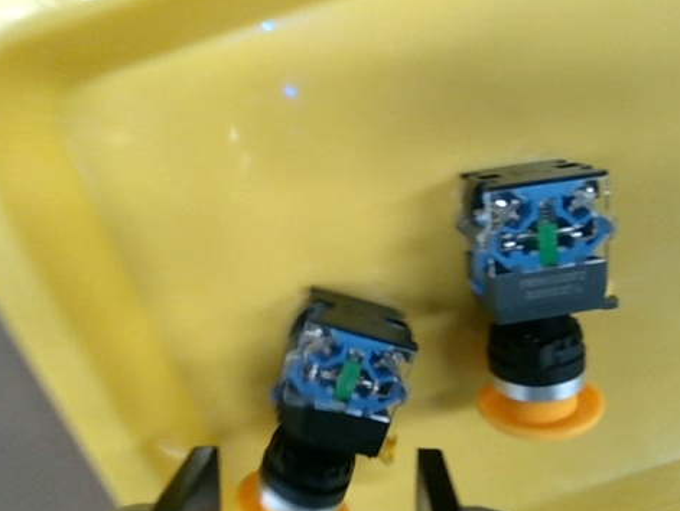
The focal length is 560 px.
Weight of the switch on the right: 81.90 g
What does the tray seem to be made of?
It seems to be made of smooth, glossy plastic.

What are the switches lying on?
They are lying in a yellow tray.

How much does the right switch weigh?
The switch on the right weighs 81.90 g.

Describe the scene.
Two push-button switch assemblies lie on their sides in a yellow tray. Each has an orange button end, a black collar and a blue and black contact block with a green piece in it. Dark gripper fingertips show at the bottom edge.

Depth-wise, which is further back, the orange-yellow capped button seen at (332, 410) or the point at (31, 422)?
point at (31, 422)

